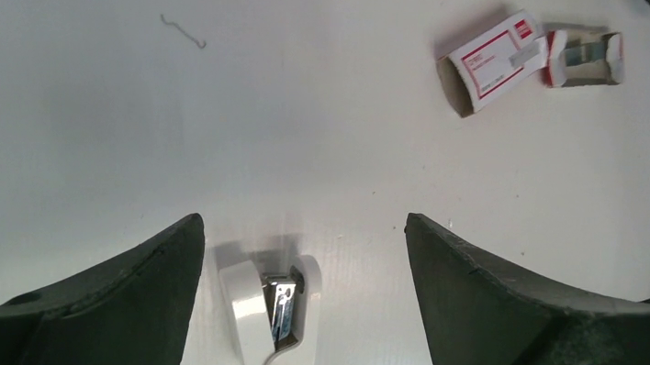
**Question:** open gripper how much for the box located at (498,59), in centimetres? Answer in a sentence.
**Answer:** To grasp the box located at (498,59), the gripper must open about 3.6 cm.

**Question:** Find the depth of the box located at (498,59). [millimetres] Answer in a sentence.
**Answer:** The distance from the camera to the box located at (498,59) is 228 mm.

